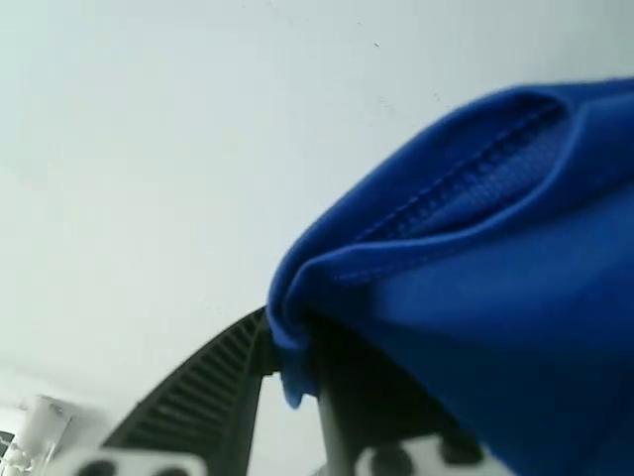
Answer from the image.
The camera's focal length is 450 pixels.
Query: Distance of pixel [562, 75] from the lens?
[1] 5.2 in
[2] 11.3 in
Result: 2
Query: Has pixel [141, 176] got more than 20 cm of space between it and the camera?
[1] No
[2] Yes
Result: 2
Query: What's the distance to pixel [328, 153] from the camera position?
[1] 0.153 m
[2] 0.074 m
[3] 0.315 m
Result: 3
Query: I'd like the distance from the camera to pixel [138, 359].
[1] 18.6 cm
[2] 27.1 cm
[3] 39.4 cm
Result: 3
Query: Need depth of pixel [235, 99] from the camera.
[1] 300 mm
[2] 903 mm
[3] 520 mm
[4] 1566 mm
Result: 1
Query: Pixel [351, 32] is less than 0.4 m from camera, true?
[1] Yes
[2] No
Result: 1
